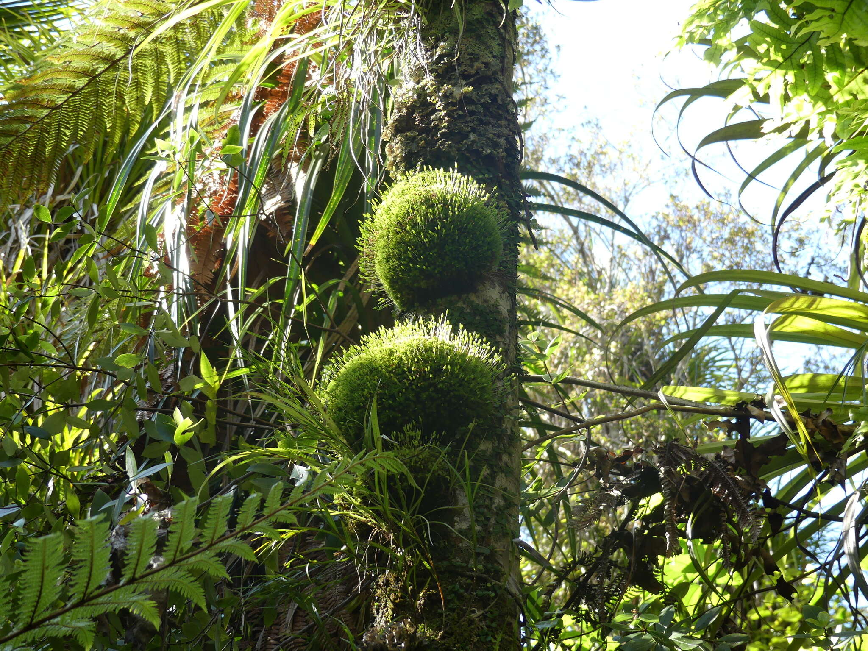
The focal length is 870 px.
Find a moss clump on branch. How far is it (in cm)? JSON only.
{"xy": [414, 382], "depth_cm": 103.8}
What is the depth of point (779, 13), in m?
1.024
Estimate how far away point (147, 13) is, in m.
1.554
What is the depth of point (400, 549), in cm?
98.9
